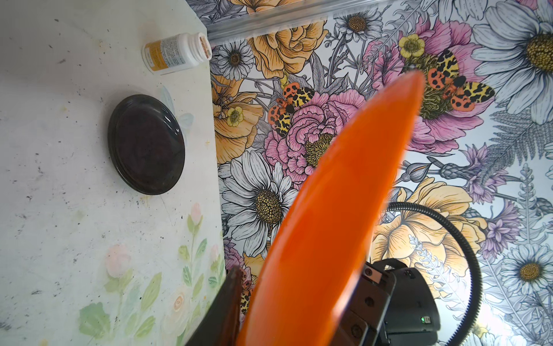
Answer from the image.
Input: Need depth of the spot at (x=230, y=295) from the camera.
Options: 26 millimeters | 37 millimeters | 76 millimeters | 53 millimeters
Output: 76 millimeters
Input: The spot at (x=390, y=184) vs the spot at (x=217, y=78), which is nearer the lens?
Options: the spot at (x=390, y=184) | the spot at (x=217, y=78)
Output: the spot at (x=390, y=184)
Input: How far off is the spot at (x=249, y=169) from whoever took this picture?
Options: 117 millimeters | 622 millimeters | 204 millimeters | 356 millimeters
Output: 622 millimeters
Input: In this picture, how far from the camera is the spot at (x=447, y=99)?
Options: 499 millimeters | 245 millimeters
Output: 499 millimeters
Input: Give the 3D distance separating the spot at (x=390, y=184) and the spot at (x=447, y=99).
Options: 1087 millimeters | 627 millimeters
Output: 627 millimeters
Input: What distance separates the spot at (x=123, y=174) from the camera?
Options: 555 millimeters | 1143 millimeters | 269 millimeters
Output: 269 millimeters
